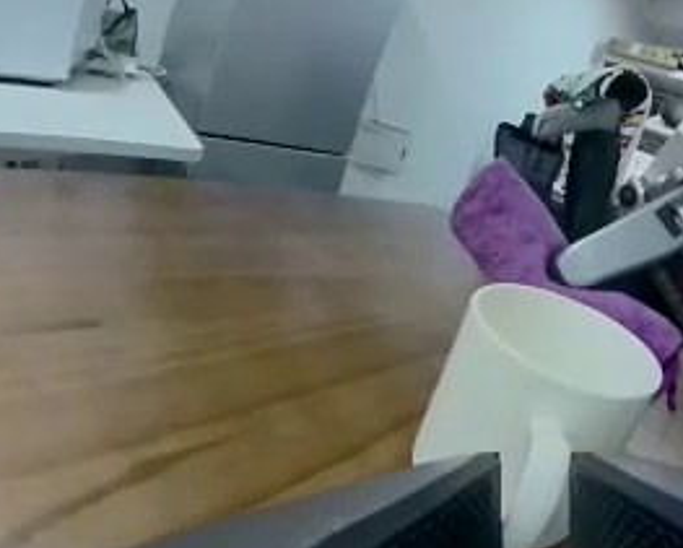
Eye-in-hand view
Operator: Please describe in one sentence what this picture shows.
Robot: A gripper is positioned at the handle of a white mug near a wooden surface, with a second robotic arm holding a purple cloth and a room with white and grey furnishings in the background.
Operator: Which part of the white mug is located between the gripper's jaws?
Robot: Its handle
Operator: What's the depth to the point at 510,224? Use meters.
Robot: 0.190 meters
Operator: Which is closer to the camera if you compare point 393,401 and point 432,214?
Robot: Point 393,401
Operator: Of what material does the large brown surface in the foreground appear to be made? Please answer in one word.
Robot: Wood
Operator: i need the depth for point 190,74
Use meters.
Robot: 1.132 meters
